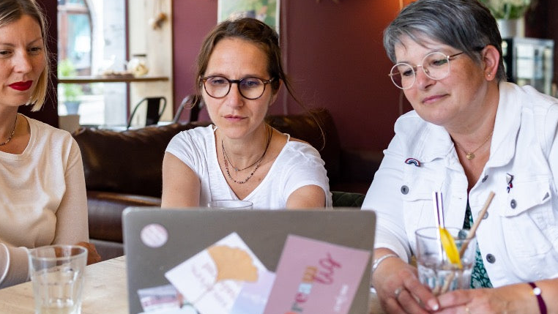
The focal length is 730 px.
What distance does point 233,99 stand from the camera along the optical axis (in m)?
1.73

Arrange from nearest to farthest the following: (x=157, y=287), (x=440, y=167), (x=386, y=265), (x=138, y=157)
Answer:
(x=157, y=287), (x=386, y=265), (x=440, y=167), (x=138, y=157)

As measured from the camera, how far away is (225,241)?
100 cm

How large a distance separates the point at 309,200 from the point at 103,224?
1564 millimetres

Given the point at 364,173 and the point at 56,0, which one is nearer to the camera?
the point at 56,0

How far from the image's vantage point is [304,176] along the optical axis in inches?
70.3

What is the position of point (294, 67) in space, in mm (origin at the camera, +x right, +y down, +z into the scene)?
(142, -807, 6554)

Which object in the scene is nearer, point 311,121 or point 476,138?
point 476,138

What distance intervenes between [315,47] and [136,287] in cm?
554

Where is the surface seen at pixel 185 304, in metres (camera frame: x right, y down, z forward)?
(-0.13, 0.21, 1.03)

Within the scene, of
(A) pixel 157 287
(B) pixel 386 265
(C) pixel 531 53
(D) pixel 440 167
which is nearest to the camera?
(A) pixel 157 287

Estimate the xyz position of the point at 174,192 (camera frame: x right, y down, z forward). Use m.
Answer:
(-0.26, 0.09, 1.82)

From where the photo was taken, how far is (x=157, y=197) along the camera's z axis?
3411 mm

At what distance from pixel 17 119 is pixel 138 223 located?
3.85ft

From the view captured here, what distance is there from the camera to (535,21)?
565 cm

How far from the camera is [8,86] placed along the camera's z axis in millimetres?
1845

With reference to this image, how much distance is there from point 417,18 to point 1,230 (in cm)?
114

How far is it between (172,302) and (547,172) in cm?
89

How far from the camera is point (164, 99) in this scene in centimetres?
652

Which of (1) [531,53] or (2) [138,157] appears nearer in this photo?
(2) [138,157]

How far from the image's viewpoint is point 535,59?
5.71 m

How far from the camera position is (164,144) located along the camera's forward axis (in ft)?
11.8

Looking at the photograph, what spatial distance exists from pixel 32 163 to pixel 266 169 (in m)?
0.63
